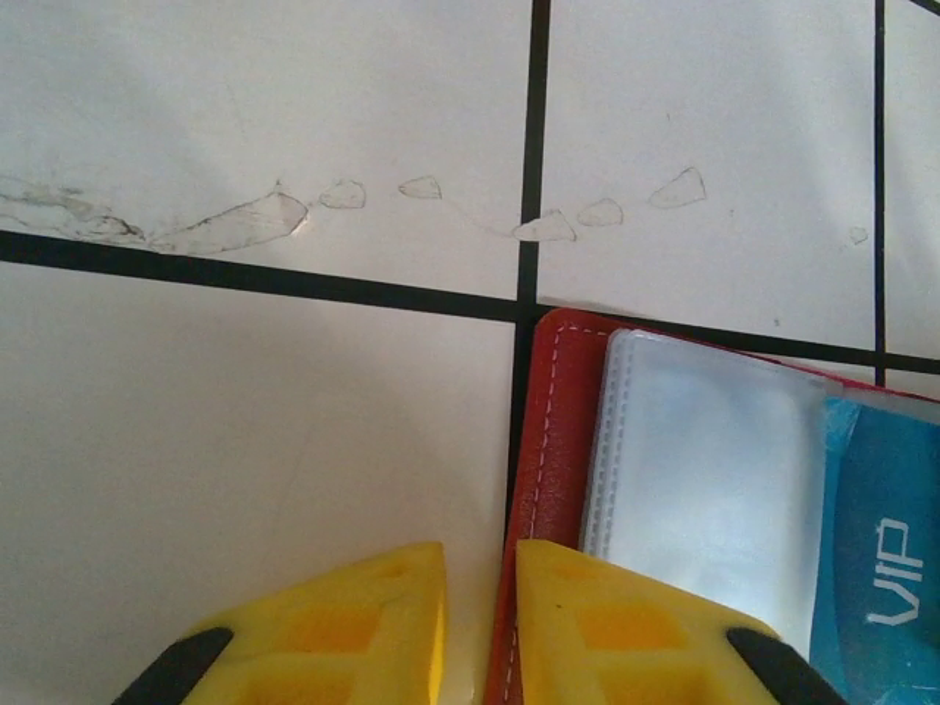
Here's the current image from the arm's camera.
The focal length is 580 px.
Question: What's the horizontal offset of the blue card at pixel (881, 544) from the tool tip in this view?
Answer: Right 0.086 m.

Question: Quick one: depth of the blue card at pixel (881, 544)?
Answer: Approx. 0.121 m.

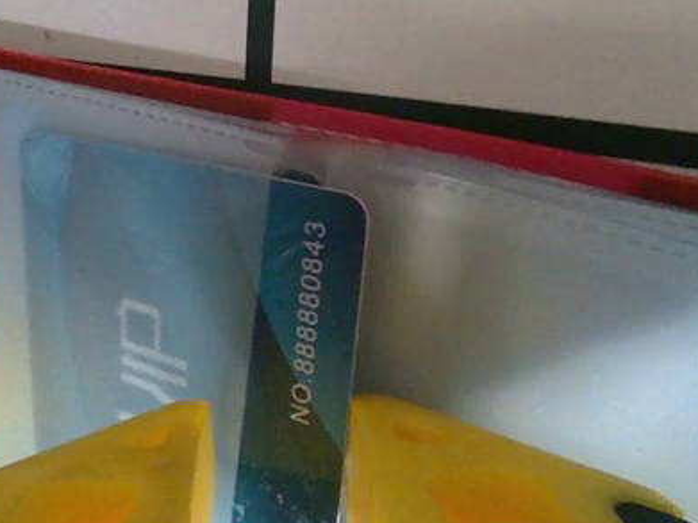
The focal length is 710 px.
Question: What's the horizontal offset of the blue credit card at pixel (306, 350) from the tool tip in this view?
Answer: Right 0.004 m.

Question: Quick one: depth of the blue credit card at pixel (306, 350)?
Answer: Approx. 0.088 m.

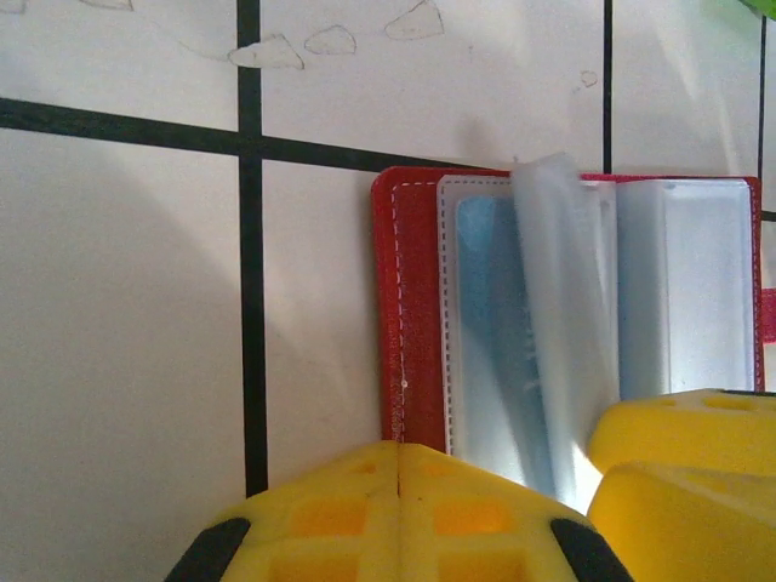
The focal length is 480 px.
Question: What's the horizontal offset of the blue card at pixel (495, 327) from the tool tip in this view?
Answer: Right 0.021 m.

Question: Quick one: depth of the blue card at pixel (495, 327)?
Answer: Approx. 0.097 m.

